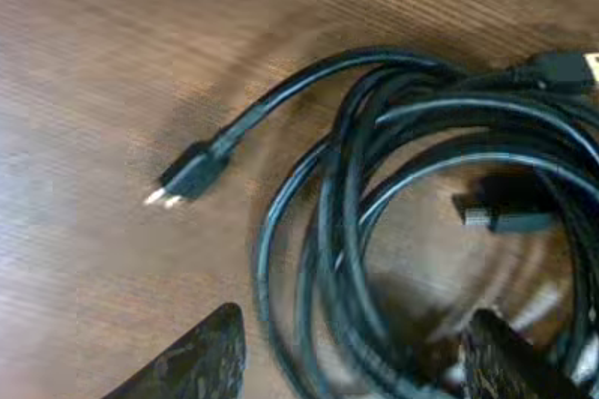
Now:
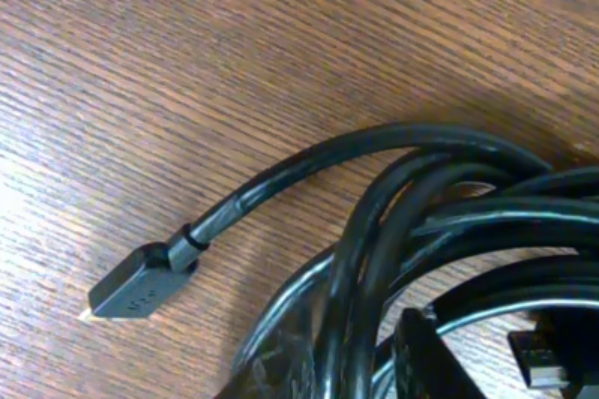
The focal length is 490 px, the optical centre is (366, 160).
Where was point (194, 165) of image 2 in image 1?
[222, 90]
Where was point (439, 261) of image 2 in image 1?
[400, 141]
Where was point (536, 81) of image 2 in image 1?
[461, 19]
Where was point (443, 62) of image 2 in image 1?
[396, 8]
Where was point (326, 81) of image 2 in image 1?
[314, 25]
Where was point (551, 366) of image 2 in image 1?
[479, 208]
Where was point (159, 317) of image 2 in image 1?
[202, 203]
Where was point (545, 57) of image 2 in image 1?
[466, 3]
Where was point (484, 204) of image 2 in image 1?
[426, 96]
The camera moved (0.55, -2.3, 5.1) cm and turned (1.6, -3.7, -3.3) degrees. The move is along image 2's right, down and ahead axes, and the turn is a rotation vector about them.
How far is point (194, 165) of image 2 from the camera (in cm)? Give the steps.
Same point in image 1: (222, 90)
Lens distortion: small
Without the rotation = (222, 90) rotated by (-1.6, 3.7, 3.3) degrees = (260, 98)
Disparity in y = 98 - 165 = -67 px
Pixels from centre = 98 - 160 = -62 px
Depth = (focal length * move down - pixels from centre * move ahead) / disparity = (490 * (-2.3) - (-62) * 5.1) / (-67) = (-1127 - (-316.2)) / (-67) = -810.8 / (-67) = 12.1 cm
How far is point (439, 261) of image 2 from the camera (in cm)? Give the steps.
Same point in image 1: (400, 141)
Lens distortion: small
Without the rotation = (400, 141) rotated by (-1.6, 3.7, 3.3) degrees = (433, 158)
Disparity in y = 158 - 261 = -103 px
Pixels from centre = 158 - 160 = -2 px
Depth = (focal length * move down - pixels from centre * move ahead) / disparity = (490 * (-2.3) - (-2) * 5.1) / (-103) = (-1127 - (-10.2)) / (-103) = -1116.8 / (-103) = 10.8 cm
